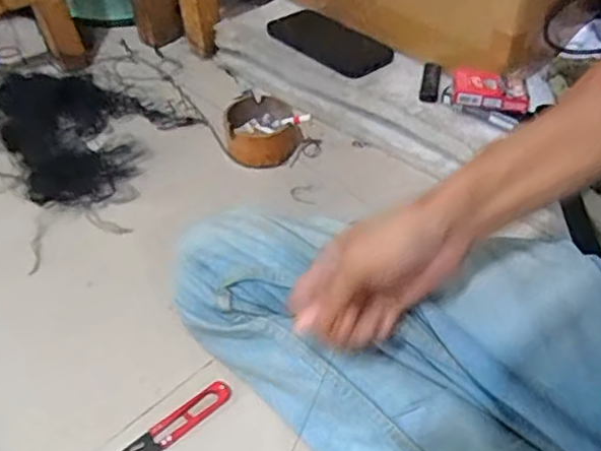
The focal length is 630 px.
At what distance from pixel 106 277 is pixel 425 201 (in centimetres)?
36.7

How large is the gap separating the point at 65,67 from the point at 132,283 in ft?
1.30

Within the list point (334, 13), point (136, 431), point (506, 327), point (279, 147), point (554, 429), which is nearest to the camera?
point (554, 429)

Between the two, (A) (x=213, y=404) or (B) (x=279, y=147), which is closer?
(A) (x=213, y=404)

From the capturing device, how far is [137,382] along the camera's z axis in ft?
1.82

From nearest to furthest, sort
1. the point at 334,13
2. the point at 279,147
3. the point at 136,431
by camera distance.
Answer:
the point at 136,431 → the point at 279,147 → the point at 334,13

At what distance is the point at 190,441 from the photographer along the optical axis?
51.5cm

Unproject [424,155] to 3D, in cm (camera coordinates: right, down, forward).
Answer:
(14.8, -8.2, 73.3)

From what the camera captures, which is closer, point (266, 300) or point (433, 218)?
point (433, 218)

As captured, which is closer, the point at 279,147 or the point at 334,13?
the point at 279,147

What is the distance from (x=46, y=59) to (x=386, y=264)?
70.8cm

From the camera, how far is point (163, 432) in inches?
20.47

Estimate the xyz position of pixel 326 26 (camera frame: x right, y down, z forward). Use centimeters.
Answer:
(3.6, -26.1, 84.0)

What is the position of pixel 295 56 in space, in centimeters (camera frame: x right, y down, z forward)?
(-0.4, -21.5, 81.4)

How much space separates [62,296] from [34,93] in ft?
1.05

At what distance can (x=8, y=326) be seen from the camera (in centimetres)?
60.8

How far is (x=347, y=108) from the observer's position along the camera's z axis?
782mm

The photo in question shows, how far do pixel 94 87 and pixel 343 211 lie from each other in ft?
1.27

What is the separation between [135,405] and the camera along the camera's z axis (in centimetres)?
53.9

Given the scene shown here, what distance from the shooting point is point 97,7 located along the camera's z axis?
3.246ft

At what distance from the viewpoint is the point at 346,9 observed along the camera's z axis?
32.28 inches

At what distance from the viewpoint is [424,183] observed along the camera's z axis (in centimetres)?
70.6

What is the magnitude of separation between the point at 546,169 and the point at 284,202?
0.35 m
